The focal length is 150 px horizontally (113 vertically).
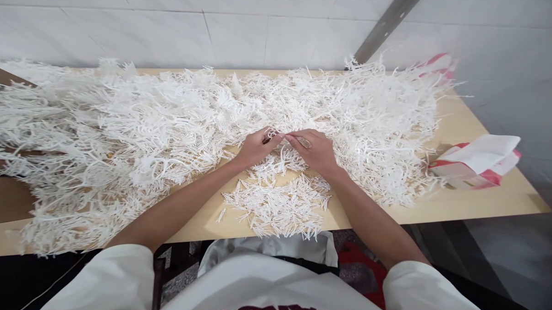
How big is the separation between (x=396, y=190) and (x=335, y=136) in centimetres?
21.3

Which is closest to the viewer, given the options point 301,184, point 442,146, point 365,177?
point 301,184

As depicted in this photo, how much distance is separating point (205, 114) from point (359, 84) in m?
0.407

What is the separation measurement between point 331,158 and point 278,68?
17.44 inches

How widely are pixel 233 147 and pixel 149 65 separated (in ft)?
1.469

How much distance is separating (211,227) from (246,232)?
70mm

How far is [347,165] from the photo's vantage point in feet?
1.206

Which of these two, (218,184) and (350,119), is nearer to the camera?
(218,184)

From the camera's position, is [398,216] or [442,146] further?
[442,146]

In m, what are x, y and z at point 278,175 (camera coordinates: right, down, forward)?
(0.004, 0.064, 0.339)

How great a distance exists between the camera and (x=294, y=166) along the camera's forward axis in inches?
13.27

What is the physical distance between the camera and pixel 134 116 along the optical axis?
242 millimetres

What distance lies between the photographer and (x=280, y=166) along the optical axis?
32.9 cm

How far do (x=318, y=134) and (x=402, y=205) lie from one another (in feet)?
0.958

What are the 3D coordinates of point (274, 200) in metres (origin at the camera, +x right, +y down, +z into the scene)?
(-0.004, 0.127, 0.311)

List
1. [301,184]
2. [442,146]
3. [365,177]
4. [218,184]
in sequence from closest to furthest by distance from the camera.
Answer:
[218,184] → [301,184] → [365,177] → [442,146]

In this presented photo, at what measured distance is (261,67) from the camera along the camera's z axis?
0.461m

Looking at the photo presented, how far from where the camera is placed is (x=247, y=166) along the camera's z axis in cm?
28.9

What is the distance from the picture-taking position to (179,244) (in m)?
0.736

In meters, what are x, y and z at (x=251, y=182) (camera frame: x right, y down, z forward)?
(-0.056, 0.083, 0.325)

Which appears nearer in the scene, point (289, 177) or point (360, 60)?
point (289, 177)

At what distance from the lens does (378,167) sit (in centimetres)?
37.0

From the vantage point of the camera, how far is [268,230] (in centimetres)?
29.7
